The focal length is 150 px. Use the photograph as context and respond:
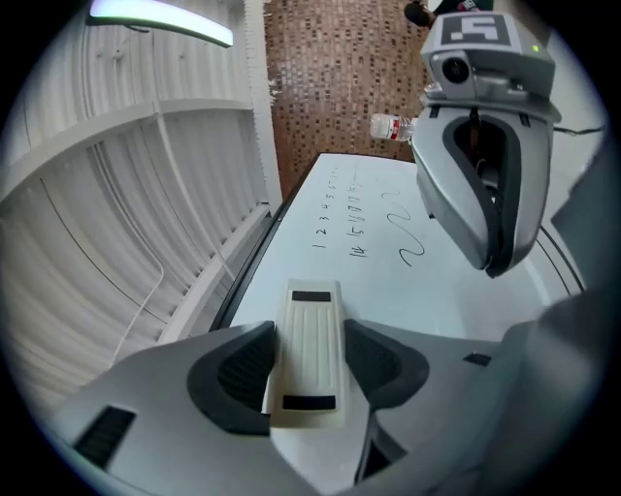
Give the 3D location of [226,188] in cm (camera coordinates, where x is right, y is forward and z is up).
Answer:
(-100.8, 156.6, 67.8)

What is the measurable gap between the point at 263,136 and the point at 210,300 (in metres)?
2.127

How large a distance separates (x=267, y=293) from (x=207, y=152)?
1721mm

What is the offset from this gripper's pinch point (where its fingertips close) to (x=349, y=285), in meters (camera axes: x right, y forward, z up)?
(0.039, 0.058, 0.005)

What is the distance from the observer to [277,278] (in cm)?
17.9

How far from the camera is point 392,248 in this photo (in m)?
0.203

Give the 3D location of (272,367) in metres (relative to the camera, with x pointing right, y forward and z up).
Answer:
(-0.027, 0.083, -0.086)

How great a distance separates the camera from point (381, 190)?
328 millimetres

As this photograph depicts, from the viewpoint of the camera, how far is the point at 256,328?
82mm

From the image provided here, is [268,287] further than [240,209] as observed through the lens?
No

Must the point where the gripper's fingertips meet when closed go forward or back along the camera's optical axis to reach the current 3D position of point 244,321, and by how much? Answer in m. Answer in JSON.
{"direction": "forward", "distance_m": 0.032}

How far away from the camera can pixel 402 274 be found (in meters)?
0.171

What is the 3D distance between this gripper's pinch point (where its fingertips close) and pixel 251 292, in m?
0.097

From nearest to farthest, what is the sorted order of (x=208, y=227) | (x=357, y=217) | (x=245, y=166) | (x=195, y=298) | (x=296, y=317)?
(x=296, y=317)
(x=357, y=217)
(x=195, y=298)
(x=208, y=227)
(x=245, y=166)

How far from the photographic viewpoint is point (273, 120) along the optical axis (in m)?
1.460

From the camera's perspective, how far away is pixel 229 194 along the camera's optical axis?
1.643 m

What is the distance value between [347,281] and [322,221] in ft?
0.393

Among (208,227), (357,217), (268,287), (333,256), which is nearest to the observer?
(268,287)

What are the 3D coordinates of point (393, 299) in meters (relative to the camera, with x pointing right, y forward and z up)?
(0.096, 0.150, -0.064)

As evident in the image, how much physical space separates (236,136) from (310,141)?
0.942 m

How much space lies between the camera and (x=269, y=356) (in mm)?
82

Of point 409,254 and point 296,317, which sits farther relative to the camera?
point 409,254

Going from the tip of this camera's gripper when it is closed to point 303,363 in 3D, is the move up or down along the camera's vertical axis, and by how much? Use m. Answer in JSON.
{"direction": "down", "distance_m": 0.024}

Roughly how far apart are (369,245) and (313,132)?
1866 mm

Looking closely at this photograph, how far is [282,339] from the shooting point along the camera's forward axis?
0.090m

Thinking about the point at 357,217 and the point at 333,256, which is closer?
the point at 333,256

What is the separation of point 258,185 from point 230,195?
2.007 feet
